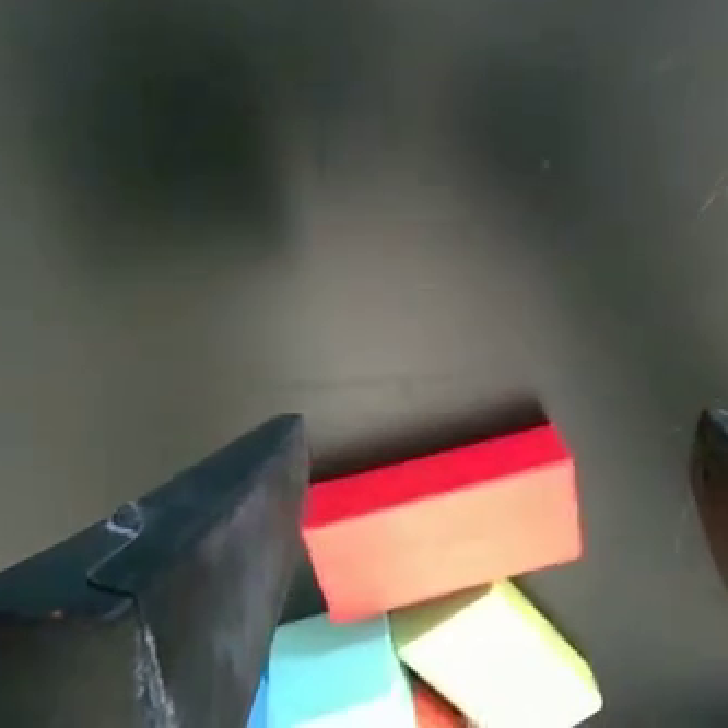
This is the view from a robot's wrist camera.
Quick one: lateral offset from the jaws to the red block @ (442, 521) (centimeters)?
left: 1.3
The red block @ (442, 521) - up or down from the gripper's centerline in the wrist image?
down
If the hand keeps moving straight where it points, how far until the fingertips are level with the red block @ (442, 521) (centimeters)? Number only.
3.5
